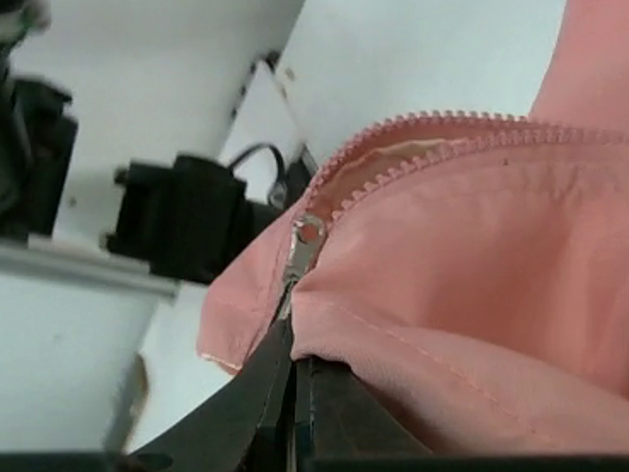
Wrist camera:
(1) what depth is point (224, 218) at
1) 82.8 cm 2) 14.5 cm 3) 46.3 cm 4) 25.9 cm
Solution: 3)
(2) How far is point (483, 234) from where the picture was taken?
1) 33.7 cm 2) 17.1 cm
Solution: 2)
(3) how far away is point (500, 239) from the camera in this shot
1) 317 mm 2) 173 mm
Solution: 2)
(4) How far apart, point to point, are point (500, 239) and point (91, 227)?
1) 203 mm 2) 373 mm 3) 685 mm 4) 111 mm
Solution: 2)
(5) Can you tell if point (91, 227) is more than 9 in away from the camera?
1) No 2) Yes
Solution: 2)
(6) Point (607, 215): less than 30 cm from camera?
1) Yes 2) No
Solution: 1)
